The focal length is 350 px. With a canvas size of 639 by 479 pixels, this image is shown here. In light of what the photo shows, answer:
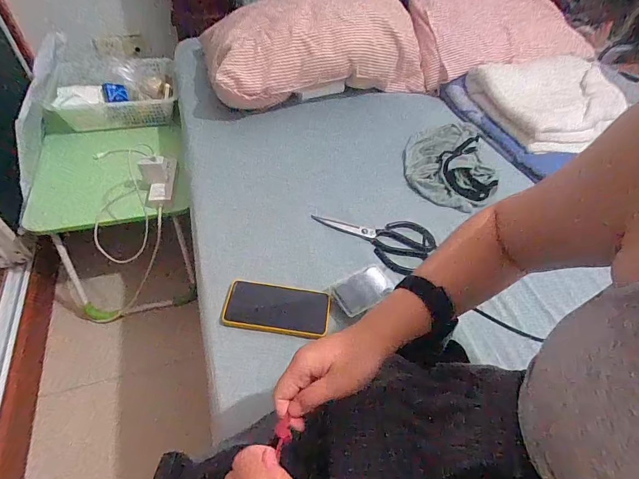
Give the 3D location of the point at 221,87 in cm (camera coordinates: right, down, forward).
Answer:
(-23.8, -36.8, 85.9)

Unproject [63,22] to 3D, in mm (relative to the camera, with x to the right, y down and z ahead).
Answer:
(-735, -623, 1015)

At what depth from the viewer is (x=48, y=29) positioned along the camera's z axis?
102.6 cm

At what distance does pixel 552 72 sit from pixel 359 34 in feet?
1.86

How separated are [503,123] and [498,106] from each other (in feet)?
0.18

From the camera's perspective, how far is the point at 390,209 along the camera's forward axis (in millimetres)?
755

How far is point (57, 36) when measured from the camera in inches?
40.66

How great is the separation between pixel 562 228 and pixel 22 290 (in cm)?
120.0

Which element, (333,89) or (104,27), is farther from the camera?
(104,27)

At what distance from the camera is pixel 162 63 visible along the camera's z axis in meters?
1.24

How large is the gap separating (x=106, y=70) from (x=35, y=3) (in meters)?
0.31

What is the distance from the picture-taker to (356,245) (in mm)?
680

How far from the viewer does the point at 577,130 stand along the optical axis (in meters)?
0.89

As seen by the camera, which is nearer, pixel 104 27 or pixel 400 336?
pixel 400 336

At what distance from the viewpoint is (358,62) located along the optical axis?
0.90m

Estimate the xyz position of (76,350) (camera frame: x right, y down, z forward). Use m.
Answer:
(-0.674, 0.309, 0.983)

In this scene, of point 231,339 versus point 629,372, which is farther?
point 231,339

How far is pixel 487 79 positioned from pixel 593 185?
2.596 ft

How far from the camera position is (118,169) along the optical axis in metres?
1.00

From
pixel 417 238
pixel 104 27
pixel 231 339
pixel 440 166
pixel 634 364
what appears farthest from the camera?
pixel 104 27

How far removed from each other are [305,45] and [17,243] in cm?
90.3

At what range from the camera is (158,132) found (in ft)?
3.70

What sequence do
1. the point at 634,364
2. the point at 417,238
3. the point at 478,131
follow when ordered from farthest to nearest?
the point at 478,131, the point at 417,238, the point at 634,364
